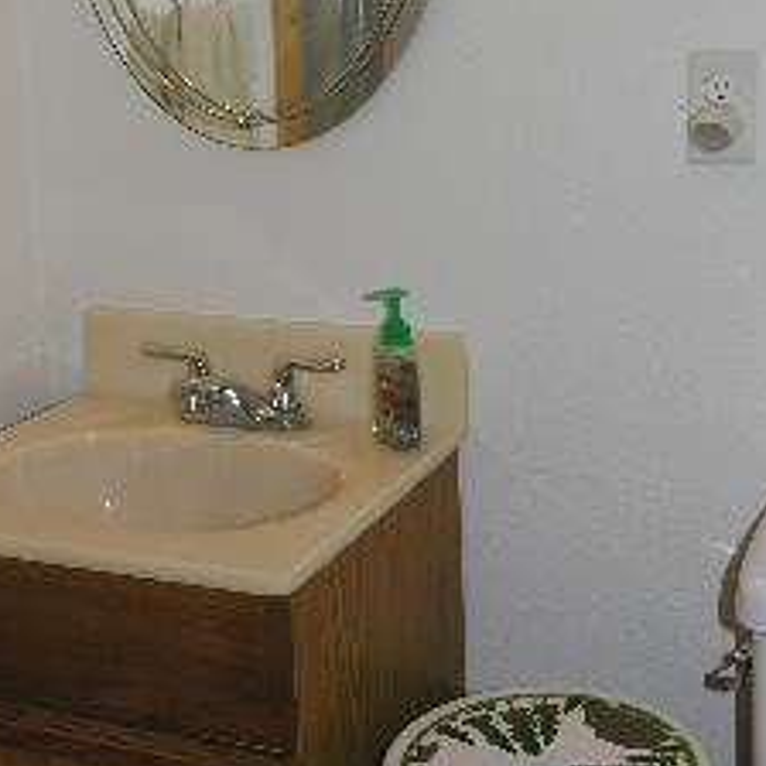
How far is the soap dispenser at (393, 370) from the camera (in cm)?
164.8
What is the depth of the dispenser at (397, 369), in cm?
164.8
